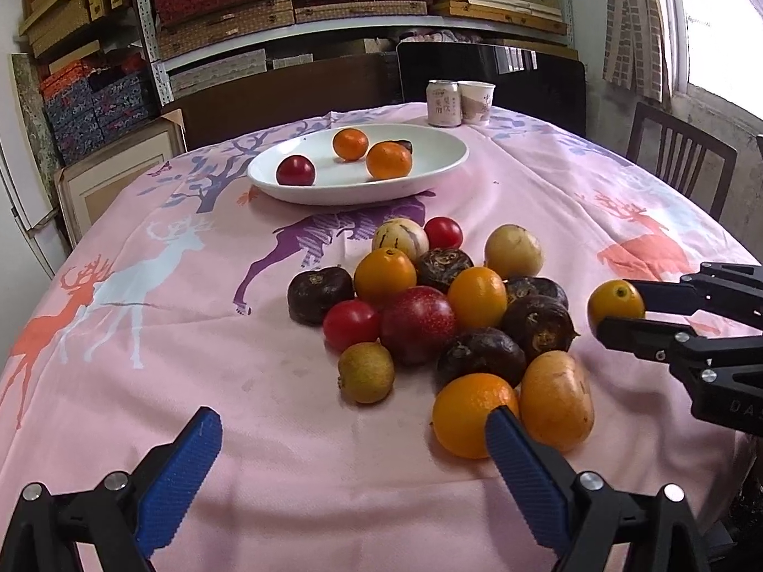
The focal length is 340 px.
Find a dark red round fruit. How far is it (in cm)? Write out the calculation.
Location: (419, 325)
Endpoints: (390, 352), (445, 297)
Apparent size = sqrt((445 - 390)**2 + (352 - 297)**2) = 78 px
True size ~ 3.8 cm
Depth = focal length * true size / apparent size = 340 * 3.8 / 78 = 16.6 cm
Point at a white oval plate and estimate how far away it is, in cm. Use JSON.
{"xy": [358, 185], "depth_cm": 26.8}
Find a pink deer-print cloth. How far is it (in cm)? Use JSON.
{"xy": [334, 543], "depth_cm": 10.7}
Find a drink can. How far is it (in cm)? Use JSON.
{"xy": [444, 101], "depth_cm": 50.1}
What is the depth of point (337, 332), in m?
0.176
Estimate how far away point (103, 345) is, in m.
0.208
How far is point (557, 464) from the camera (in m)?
0.072
